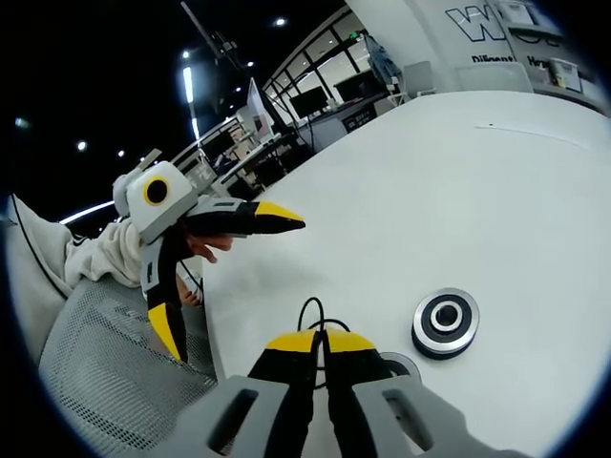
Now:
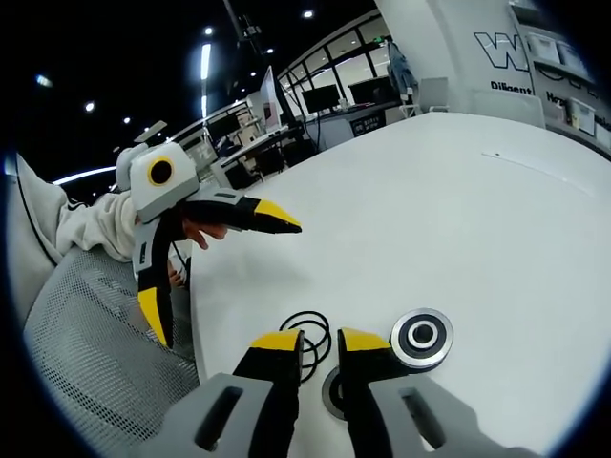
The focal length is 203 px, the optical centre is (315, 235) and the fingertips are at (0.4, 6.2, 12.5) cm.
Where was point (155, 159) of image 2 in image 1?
[149, 180]
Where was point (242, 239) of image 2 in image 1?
[250, 247]
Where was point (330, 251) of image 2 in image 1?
[339, 246]
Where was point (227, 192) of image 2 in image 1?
[226, 201]
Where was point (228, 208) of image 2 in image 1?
[229, 216]
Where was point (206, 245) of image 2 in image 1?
[215, 259]
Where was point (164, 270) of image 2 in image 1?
[173, 286]
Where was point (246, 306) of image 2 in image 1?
[262, 313]
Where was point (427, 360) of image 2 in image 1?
[454, 343]
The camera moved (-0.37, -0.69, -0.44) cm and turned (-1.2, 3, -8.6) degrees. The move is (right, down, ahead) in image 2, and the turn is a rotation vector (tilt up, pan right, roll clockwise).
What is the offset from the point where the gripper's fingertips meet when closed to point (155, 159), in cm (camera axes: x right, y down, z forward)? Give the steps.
In image 1: (149, 180)
Lens distortion: too large to triangulate
Depth ≈ 13.8 cm
Right of the camera ≈ -15.2 cm
Down from the camera ≈ -7.2 cm
From the fingertips = (right, down, depth) - fingertips = (-15.2, -7.2, 13.8) - (0.4, 6.2, 12.5) = (-15.6, -13.4, 1.3) cm
Would the fingertips close on that exact spot? no
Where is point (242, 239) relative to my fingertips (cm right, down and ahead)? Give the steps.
In image 1: (250, 247)
Lens distortion: small
With the camera's turn undone = (250, 247) rotated by (1.2, -3, 8.6) degrees = (237, 232)
Shift in y = 232 - 239 = -7 px, too small to triangulate
Depth ≈ 32.2 cm
Right of the camera ≈ -12.0 cm
Down from the camera ≈ 0.7 cm
From the fingertips = (right, down, depth) - fingertips = (-12.0, 0.7, 32.2) - (0.4, 6.2, 12.5) = (-12.4, -5.5, 19.7) cm
Would the fingertips close on that exact spot? no
